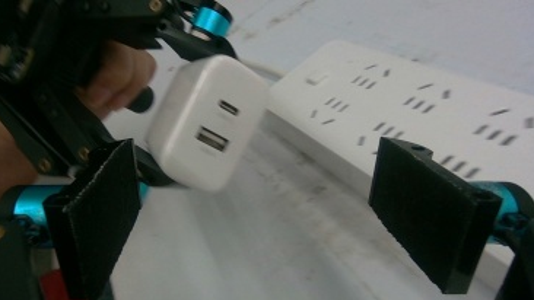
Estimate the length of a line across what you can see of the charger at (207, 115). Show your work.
Real size ≈ 4.9 cm
Endpoints: (175, 179), (237, 60)
Size in the image = √((237 − 175)² + (179 − 60)²) = 134 px
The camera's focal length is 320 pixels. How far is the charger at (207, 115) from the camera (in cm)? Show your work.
Distance from the camera = focal length × real size / size in the image = 320 × 4.9 / 134 = 11.7 cm
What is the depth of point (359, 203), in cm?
19.7
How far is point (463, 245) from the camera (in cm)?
7.4
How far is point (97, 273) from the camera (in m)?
0.080
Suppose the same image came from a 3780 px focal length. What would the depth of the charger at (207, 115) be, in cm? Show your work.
Distance from the camera = focal length × real size / size in the image = 3780 × 4.9 / 134 = 138.2 cm
